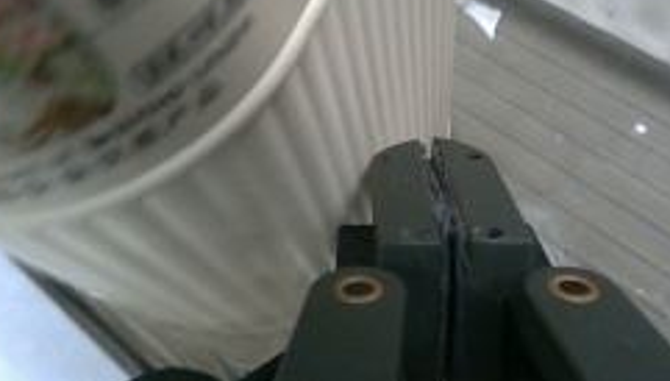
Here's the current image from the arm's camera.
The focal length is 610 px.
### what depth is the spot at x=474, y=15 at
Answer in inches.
approximately 7.6 inches

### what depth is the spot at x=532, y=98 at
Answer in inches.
approximately 7.1 inches

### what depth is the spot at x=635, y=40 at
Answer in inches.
approximately 7.0 inches

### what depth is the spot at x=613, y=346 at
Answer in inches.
approximately 2.4 inches

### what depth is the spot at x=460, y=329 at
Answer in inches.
approximately 3.1 inches

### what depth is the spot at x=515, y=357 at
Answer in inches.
approximately 3.0 inches

